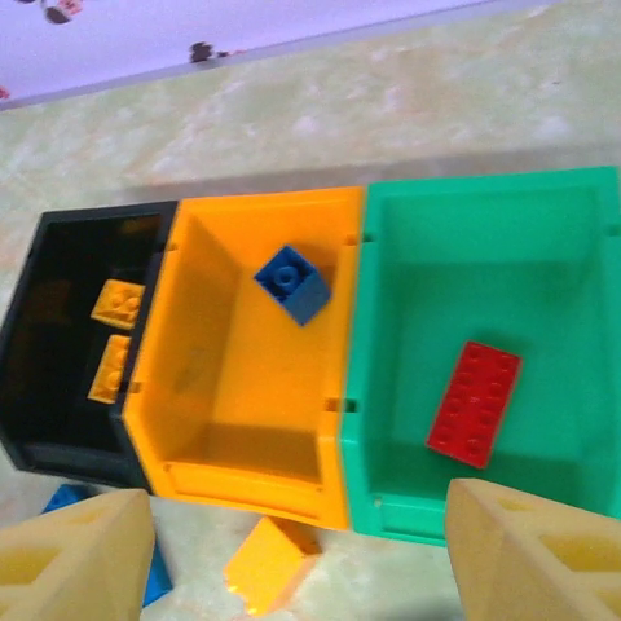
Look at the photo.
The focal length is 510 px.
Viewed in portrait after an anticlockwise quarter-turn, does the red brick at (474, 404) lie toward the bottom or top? top
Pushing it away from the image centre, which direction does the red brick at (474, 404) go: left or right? right
